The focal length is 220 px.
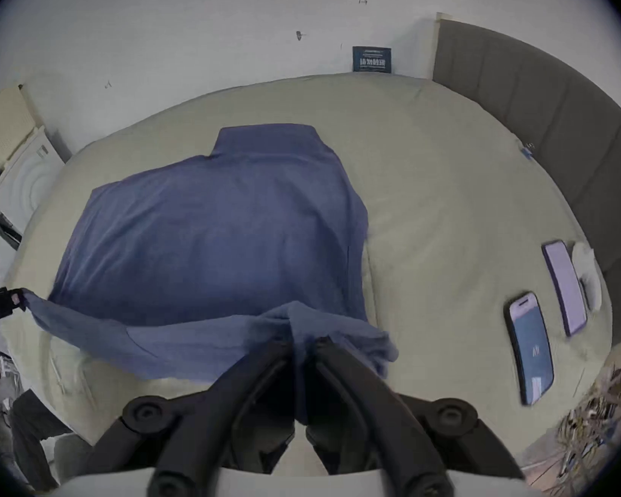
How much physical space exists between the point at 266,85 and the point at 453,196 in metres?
0.76

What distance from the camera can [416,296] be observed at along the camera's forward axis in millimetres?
226

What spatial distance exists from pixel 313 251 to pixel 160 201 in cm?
29.2

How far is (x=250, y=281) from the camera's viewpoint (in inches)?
9.71

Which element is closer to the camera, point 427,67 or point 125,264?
point 125,264

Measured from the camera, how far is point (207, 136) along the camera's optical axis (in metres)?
0.46

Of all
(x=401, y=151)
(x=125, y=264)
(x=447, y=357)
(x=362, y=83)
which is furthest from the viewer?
(x=362, y=83)

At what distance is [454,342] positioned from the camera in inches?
7.65

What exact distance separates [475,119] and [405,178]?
38.0 centimetres

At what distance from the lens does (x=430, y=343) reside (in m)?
0.20

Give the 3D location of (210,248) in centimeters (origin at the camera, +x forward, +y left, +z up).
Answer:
(27.2, 13.5, -0.2)

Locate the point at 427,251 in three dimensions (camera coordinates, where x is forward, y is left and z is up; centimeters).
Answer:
(25.1, -14.9, -0.6)

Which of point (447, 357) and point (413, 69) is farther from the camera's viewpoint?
point (413, 69)

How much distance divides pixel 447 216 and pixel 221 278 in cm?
32.2

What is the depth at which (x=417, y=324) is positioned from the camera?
21.1cm

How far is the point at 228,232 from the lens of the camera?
0.28 m

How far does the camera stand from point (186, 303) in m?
0.23

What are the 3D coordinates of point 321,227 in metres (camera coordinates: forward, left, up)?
(0.270, -0.014, 0.027)

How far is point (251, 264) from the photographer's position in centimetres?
25.7

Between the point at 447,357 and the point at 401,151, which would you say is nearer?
the point at 447,357

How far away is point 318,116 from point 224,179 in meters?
0.29

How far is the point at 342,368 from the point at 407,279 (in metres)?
0.20

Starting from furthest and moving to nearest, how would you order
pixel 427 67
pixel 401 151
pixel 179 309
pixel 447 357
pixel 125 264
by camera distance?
pixel 427 67 > pixel 401 151 > pixel 125 264 > pixel 179 309 > pixel 447 357
